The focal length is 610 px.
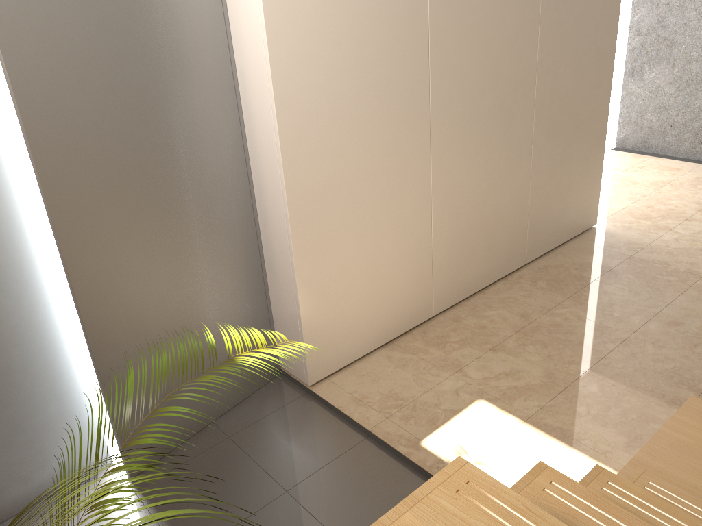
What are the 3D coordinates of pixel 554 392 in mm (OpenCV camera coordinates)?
(840, 534, 2511)

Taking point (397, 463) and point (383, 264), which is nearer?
point (397, 463)

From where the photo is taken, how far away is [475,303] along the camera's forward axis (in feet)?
10.6

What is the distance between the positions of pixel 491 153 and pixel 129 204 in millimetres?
1790

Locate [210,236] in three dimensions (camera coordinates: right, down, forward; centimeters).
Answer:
(-53, -10, 232)

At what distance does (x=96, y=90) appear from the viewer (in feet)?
6.05

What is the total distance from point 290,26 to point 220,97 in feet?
1.19

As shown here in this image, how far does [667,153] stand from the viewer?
208 inches

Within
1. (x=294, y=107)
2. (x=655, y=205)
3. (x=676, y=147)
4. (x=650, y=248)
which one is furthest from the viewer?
(x=676, y=147)

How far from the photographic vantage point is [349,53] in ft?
7.47

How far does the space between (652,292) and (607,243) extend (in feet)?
2.11

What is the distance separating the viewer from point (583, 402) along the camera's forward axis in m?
2.44

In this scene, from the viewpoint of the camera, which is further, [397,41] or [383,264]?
[383,264]

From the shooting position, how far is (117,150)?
76.4 inches

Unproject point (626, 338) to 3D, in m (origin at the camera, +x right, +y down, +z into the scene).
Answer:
(1.28, 0.35, 2.82)

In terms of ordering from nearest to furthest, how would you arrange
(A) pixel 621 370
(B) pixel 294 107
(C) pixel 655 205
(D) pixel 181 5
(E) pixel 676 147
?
(D) pixel 181 5 < (B) pixel 294 107 < (A) pixel 621 370 < (C) pixel 655 205 < (E) pixel 676 147

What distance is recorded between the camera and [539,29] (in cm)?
301

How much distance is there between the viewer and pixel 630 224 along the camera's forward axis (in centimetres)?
399

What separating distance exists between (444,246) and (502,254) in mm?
523

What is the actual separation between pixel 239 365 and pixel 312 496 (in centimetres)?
68

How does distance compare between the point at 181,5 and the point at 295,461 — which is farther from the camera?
the point at 295,461

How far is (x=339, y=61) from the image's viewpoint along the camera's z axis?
2255 millimetres

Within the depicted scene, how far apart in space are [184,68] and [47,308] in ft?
3.04
